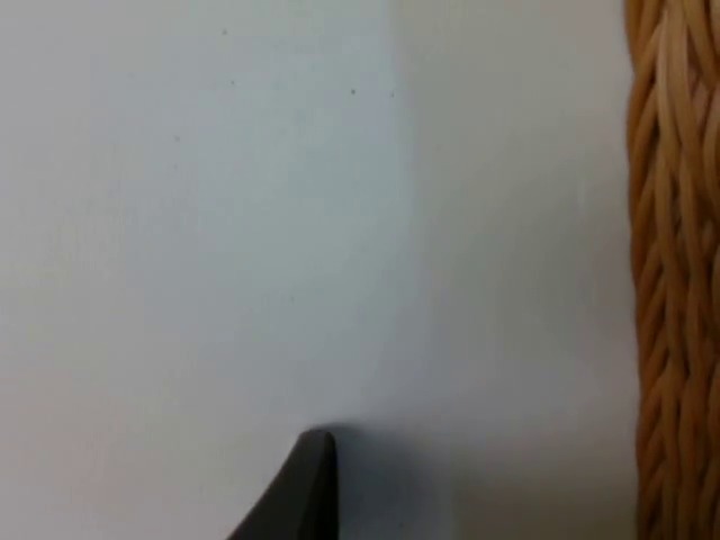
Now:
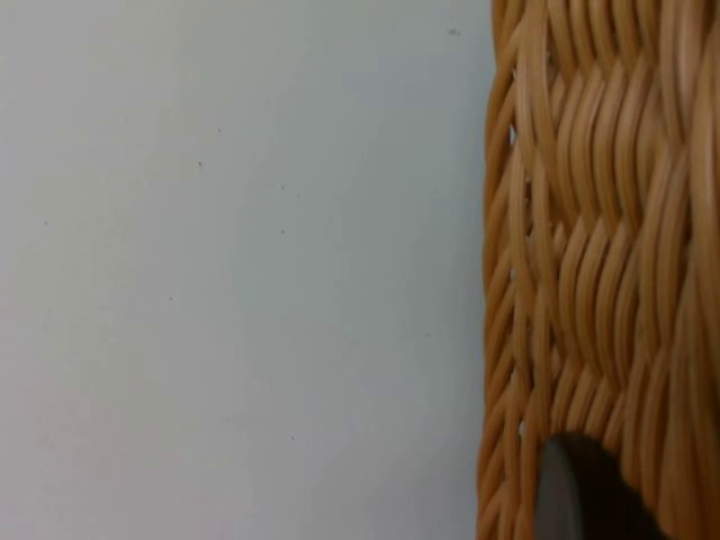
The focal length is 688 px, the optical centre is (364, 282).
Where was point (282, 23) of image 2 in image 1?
out of view
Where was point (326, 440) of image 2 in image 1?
[65, 371]
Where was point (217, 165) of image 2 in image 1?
out of view
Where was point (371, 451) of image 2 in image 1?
[203, 393]
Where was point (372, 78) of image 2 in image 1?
out of view
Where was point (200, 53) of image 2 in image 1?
out of view
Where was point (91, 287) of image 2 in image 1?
out of view
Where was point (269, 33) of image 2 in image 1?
out of view
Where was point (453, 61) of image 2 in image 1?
out of view
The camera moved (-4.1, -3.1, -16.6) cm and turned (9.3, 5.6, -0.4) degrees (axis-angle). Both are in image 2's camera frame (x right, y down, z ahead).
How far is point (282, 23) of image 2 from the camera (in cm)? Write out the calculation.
In image 1: out of view, so can't triangulate
Depth by eye ≈ 24.9 cm
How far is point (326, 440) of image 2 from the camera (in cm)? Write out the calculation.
In image 1: (65, 371)
Lens distortion: small
Corrected for the turn = (65, 371) rotated by (-9.3, -5.6, 0.4) degrees = (-33, 493)
Disparity in x = -33 − 326 = -359 px
Pixels from centre = -33 − 364 = -397 px
Depth = (focal length × move right − pixels from centre × move ahead) ÷ disparity = (688 × (-4.1) − (-397) × (-16.6)) ÷ (-359) = (-2820.8 − 6590.2) ÷ (-359) = -9411 ÷ (-359) = 26.2 cm
